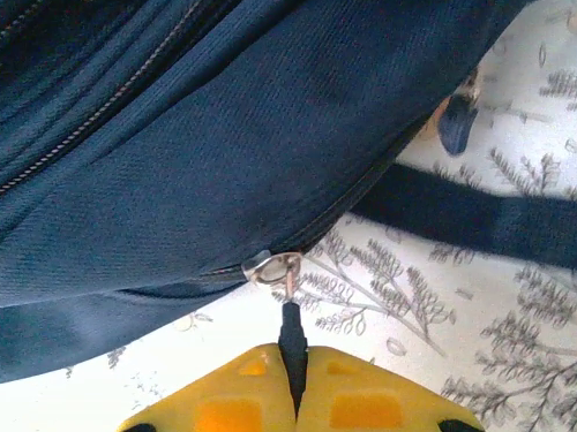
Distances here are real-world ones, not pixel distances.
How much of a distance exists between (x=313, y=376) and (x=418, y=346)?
0.246 ft

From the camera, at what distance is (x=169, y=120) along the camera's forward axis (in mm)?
81

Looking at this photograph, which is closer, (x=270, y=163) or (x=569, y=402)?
(x=270, y=163)

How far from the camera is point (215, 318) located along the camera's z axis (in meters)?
0.162

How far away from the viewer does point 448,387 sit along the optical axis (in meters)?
0.136

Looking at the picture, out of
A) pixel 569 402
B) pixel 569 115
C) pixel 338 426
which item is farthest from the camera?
pixel 569 115

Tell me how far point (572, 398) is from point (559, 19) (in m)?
0.128

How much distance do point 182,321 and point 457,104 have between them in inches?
4.86

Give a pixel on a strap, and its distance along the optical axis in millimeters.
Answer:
[495,218], 146 millimeters

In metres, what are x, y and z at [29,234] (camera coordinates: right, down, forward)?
(-0.046, 0.003, 0.080)

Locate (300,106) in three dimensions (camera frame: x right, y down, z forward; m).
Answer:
(0.002, -0.020, 0.083)

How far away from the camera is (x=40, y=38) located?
76 mm

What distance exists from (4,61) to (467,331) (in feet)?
0.448

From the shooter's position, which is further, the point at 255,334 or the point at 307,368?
the point at 255,334

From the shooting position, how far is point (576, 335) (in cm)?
13.1

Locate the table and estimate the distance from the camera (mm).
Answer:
(564, 361), 130 mm

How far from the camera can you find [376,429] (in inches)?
2.49

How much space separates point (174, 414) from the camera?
0.067 metres

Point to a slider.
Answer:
(275, 266)

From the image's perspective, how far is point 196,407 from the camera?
0.070m
